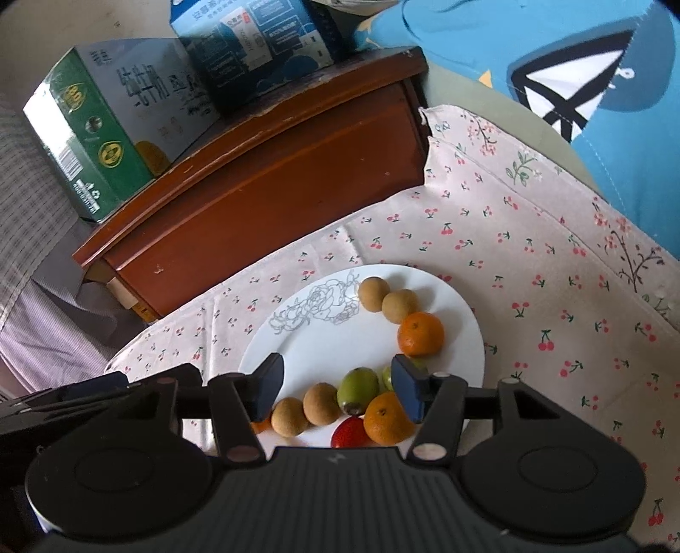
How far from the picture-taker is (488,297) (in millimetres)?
233

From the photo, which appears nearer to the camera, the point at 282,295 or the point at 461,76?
the point at 461,76

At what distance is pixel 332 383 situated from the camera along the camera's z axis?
0.237 m

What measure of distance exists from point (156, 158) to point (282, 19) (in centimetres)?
29.9

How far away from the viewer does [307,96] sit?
0.883 feet

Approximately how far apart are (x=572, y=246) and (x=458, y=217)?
0.142m

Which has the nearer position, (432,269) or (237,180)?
(432,269)

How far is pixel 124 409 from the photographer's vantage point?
0.064 metres

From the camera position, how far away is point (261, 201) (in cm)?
34.7

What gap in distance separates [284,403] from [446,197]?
0.888 ft

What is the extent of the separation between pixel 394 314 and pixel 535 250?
0.133 metres

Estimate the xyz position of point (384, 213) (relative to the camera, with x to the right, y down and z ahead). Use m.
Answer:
(0.056, -0.084, 0.357)

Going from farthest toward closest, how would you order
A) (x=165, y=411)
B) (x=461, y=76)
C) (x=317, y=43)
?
(x=317, y=43), (x=461, y=76), (x=165, y=411)

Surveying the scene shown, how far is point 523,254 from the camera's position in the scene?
0.237 meters

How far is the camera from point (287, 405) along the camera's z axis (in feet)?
0.695

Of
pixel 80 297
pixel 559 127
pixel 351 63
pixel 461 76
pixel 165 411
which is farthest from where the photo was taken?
pixel 80 297

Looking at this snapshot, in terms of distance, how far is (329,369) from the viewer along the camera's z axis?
0.815ft

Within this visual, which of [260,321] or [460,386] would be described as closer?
[460,386]

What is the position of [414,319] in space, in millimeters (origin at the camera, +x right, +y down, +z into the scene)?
(53, 23, 212)

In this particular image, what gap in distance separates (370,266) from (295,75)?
364 millimetres

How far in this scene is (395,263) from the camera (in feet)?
0.996

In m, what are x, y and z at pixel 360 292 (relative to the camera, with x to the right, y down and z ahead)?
(0.020, 0.005, 0.262)

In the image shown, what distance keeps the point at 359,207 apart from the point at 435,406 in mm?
331
